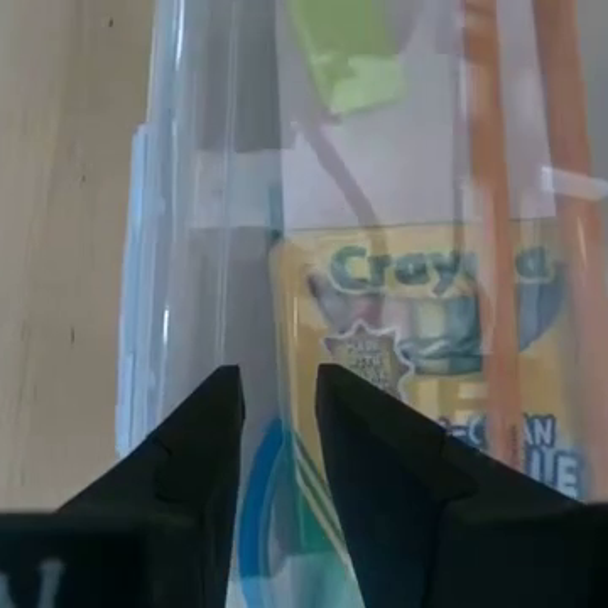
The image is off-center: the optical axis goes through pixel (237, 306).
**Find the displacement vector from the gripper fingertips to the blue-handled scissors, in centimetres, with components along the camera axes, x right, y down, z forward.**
(-0.3, 3.1, 3.6)

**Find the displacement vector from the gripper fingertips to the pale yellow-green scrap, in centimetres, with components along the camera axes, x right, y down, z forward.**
(1.9, -9.0, 4.3)

